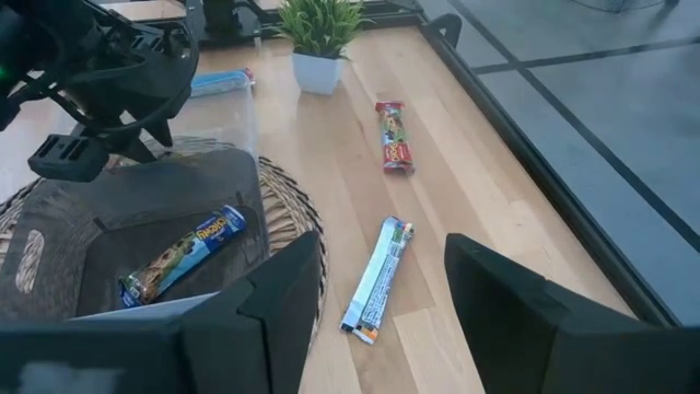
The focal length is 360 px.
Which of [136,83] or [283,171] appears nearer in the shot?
[136,83]

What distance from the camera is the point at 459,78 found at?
58.8 centimetres

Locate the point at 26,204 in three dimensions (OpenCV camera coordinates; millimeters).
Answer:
(-279, 8, 305)

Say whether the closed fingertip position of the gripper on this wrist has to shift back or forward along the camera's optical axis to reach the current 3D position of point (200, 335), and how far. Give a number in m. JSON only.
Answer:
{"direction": "back", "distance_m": 0.064}

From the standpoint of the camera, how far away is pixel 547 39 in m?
2.429

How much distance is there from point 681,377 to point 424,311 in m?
0.330

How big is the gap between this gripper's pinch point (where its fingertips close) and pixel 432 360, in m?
0.260

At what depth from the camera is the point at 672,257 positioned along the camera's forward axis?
1.378 meters

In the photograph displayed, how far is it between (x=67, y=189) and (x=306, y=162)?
0.825 feet

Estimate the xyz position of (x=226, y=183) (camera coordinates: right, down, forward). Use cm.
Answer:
(-13.1, -1.3, 38.2)

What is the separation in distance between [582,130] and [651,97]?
62.1cm

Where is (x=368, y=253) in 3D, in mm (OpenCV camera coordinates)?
(20, 63, 388)

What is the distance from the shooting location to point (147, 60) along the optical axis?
0.291m

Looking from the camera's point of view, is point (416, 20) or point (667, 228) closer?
point (416, 20)

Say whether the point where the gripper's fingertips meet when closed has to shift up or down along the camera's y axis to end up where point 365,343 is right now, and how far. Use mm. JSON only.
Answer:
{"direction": "down", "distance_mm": 118}

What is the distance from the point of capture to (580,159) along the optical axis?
168.9cm

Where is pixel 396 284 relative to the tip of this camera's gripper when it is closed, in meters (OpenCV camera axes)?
(0.038, 0.073, 0.259)

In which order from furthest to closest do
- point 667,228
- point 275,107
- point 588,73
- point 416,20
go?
point 588,73 → point 667,228 → point 416,20 → point 275,107

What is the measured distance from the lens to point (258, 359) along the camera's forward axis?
0.204 ft

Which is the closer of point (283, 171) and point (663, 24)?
point (283, 171)

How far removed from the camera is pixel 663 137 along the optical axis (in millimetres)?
1821

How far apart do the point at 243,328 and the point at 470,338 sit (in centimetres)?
6.0

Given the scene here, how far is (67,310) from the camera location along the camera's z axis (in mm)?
320

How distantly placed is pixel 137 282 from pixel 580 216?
1.557 feet

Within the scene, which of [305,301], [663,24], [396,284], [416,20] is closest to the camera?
[305,301]

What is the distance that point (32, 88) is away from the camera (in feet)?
0.835

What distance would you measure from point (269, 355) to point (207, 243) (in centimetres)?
31.4
